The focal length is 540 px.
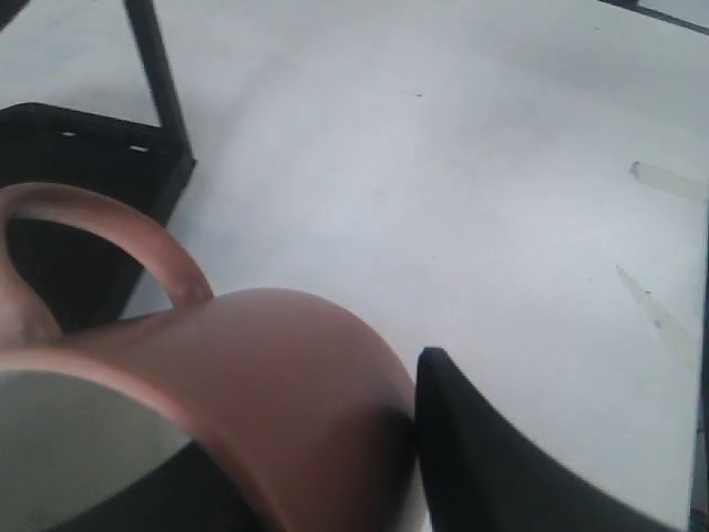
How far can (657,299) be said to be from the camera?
32.0 centimetres

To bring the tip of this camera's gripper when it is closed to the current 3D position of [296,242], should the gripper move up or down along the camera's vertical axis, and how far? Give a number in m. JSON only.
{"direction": "up", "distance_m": 0.031}

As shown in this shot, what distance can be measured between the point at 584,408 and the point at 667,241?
0.137m

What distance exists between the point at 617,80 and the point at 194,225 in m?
0.348

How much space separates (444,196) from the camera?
0.352m

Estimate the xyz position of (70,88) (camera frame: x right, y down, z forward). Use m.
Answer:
(-0.198, -0.107, 0.385)

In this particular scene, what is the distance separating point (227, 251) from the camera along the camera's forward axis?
1.031ft

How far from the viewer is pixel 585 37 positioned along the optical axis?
1.549 feet

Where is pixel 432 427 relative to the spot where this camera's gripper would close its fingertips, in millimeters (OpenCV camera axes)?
(13, 2, -20)

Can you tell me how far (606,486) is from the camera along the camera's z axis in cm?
25.5

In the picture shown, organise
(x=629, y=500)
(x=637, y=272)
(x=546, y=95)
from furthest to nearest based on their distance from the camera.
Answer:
(x=546, y=95) > (x=637, y=272) > (x=629, y=500)

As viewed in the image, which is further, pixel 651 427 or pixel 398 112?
pixel 398 112

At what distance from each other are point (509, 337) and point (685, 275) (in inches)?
4.91

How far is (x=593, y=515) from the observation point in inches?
2.45

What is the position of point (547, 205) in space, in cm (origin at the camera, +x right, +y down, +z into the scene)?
(12.6, -2.3, 35.6)

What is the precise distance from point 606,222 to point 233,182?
239 mm

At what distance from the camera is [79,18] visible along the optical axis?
0.432 metres

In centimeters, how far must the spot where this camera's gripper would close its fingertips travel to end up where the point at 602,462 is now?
19.7

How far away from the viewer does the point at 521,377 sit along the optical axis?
283mm

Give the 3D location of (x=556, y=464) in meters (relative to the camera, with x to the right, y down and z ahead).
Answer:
(0.028, 0.031, 0.076)

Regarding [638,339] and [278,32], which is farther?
[278,32]

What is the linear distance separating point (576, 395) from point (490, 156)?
0.555 feet

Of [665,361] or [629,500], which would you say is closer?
[629,500]

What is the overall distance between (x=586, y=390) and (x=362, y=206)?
16.2 cm

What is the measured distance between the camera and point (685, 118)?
421mm

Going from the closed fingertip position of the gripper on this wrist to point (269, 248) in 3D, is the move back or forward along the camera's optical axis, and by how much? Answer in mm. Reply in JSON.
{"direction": "forward", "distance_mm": 198}

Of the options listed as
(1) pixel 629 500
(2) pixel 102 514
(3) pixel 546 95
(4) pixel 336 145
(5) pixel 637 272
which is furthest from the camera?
(3) pixel 546 95
